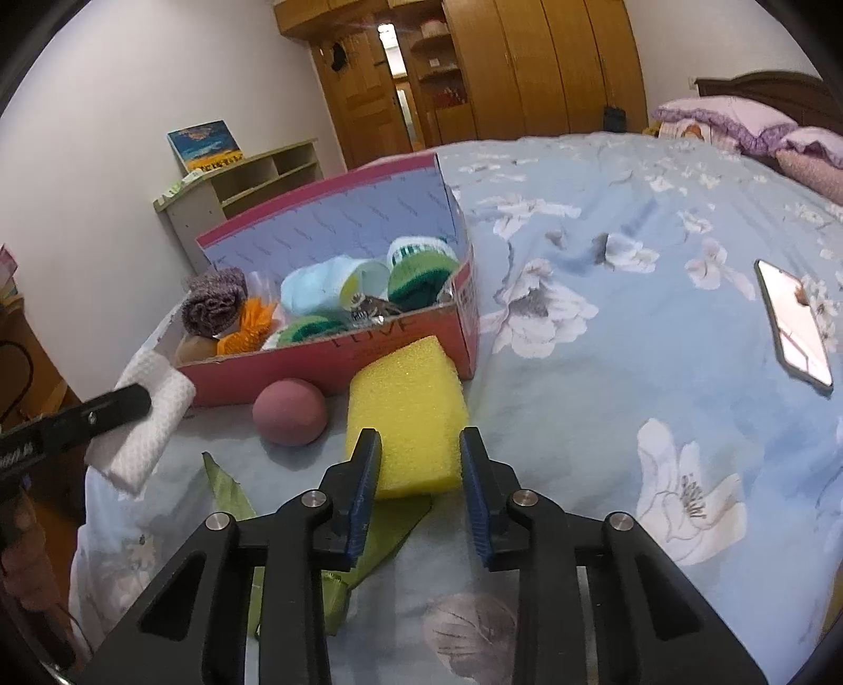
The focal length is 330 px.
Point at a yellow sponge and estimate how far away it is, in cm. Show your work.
Location: (408, 395)
Endpoints: (347, 425), (467, 410)
Size in the image = √((467 − 347)² + (425 − 410)²) = 121 px
Actual size ≈ 5.4 cm
Depth = focal length × actual size ÷ size in the image = 330 × 5.4 ÷ 121 = 14.7 cm
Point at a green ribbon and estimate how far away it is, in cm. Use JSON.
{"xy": [393, 521], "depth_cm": 12.5}
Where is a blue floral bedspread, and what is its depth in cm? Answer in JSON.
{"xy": [630, 383], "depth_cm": 13.2}
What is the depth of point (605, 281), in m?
0.207
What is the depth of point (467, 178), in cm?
52.8
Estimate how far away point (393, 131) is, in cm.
258.2
